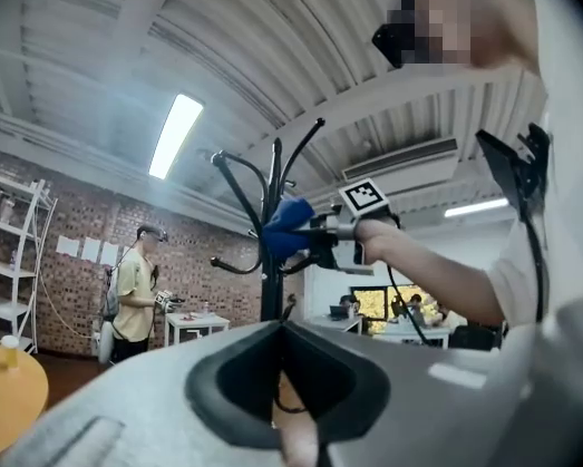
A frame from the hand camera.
Can you see whether point 251,110 or point 222,207 is farther from the camera? Reply in plain English. Ranking point 251,110 and point 222,207 by depth, the farther comes out as point 222,207.
distance point 309,113 and point 258,108
Measure in cm. No need to be exact. Reply in plain English. A string stretched from point 309,113 to point 258,108 would measure 48 centimetres.
What's the distance from my viewpoint to point 309,113 (cm)? No need to be exact. Reply in plain English. Seen from the camera, point 309,113 lies at a depth of 139 centimetres.
the depth at point 227,140 (cm)? No need to be exact. Reply in plain English. The camera sees point 227,140 at a depth of 173 centimetres.
How far off is point 253,124 from whoever took this picture (cm)? No need to be exact. Reply in plain English. The picture puts point 253,124 at a depth of 155 centimetres.
Not the pixel distance, the real one: how far is point 222,207 from point 407,323 (cm)? No need to be exact. Reply in plain English. Taking depth into account, point 222,207 and point 407,323 are 305 centimetres apart.
